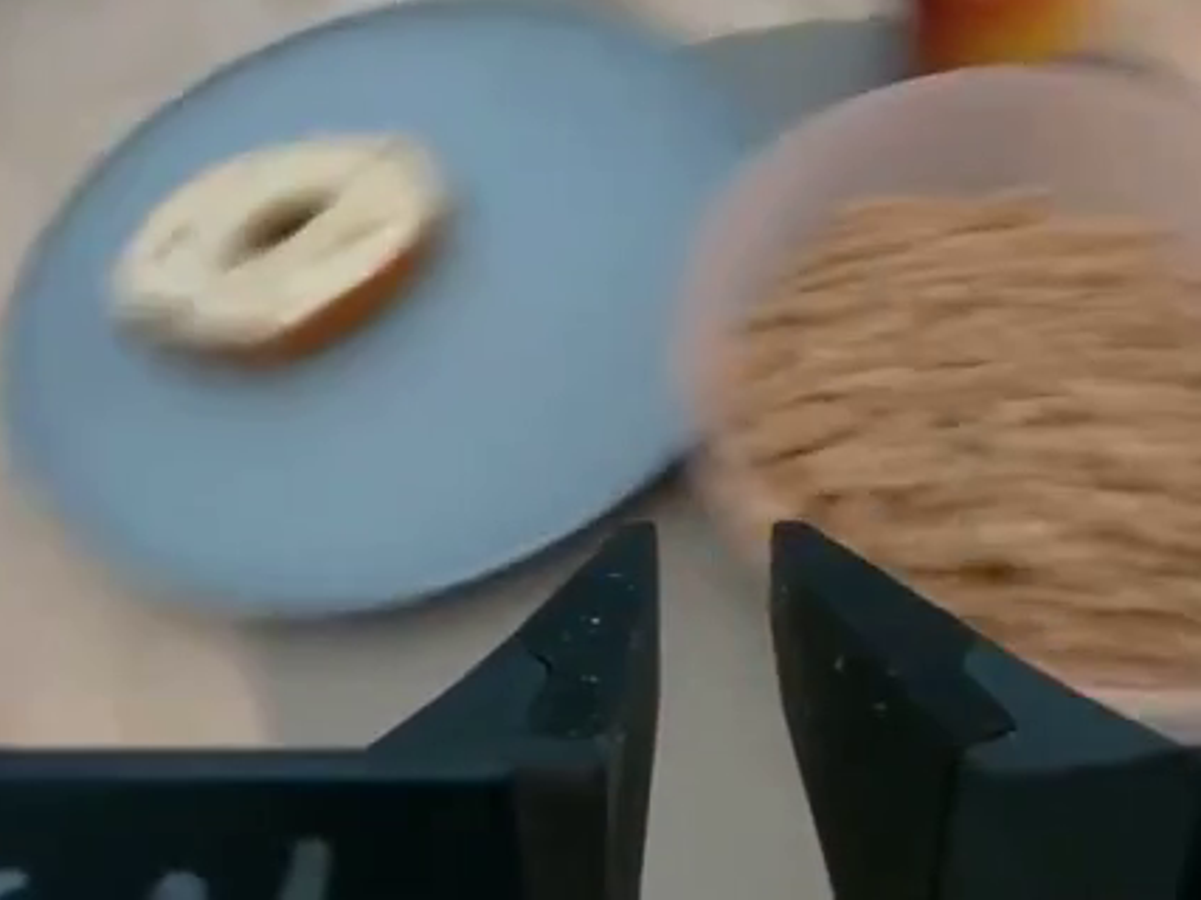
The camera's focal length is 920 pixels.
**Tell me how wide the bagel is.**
11.0 cm

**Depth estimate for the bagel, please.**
30.6 cm

